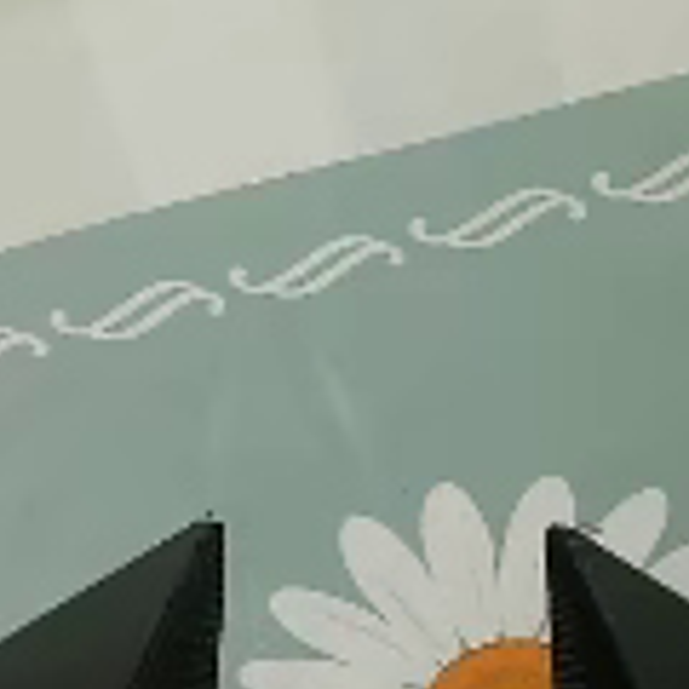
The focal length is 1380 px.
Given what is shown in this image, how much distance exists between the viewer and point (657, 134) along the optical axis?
24.8 cm

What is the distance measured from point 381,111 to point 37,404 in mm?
86

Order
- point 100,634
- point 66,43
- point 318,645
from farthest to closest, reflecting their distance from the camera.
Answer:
point 318,645 > point 66,43 > point 100,634

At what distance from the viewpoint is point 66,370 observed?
0.262 metres

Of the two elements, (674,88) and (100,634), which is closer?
(100,634)

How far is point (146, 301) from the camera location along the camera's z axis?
0.843ft

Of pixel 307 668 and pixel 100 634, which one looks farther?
pixel 307 668

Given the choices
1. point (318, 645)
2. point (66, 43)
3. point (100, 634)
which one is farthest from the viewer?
point (318, 645)

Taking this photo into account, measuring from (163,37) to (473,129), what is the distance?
2.22 inches

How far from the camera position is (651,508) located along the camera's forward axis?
280 millimetres

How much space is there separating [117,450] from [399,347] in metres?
0.058

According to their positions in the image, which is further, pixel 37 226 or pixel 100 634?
pixel 37 226

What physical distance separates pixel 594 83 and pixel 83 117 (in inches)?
3.54

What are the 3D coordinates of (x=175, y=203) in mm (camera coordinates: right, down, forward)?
(-30, -25, 250)

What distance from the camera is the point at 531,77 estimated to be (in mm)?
242

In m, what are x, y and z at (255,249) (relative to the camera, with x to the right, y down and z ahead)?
(-0.016, -0.017, 0.254)

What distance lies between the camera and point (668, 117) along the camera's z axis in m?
0.246

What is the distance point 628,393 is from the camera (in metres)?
0.269

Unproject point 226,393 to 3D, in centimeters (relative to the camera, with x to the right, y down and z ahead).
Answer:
(-2.2, 0.9, 26.5)

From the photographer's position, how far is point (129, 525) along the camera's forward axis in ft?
0.909

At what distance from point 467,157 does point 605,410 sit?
5.9cm

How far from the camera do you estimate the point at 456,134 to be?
0.246 metres

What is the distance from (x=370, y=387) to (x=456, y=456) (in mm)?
23
